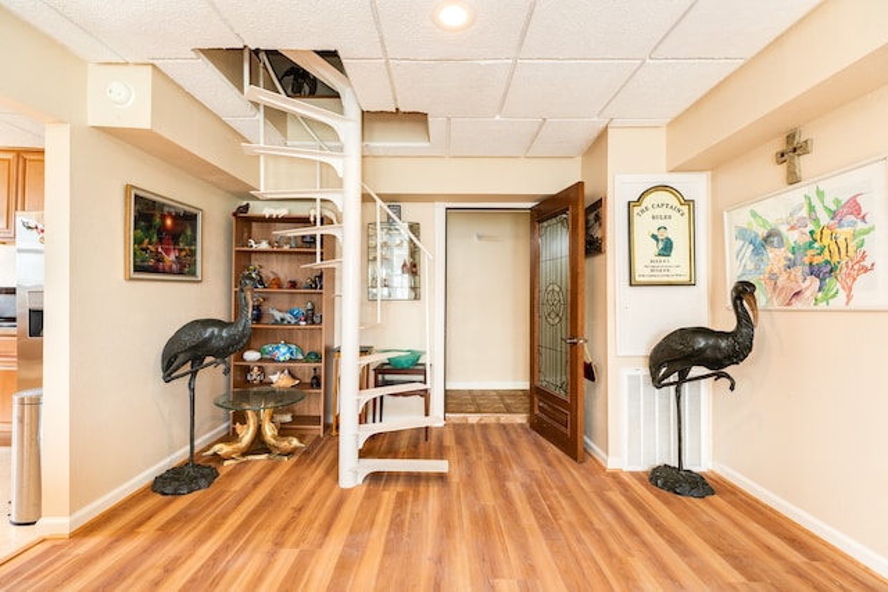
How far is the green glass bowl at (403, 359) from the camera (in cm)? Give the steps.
Edge pixels: (392, 366), (422, 352)
Real size ≈ 31.5 cm
Size in the image = √((422 − 392)² + (366 − 352)²) = 33 px
Focal length ≈ 390 px
Distance from the camera = focal length × real size ÷ size in the image = 390 × 31.5 ÷ 33 = 372.3 cm
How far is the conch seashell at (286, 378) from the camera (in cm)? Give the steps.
Edge pixels: (271, 386), (298, 378)
Real size ≈ 24.9 cm
Size in the image = √((298 − 271)² + (386 − 378)²) = 28 px
Distance from the camera = focal length × real size ÷ size in the image = 390 × 24.9 ÷ 28 = 346.8 cm
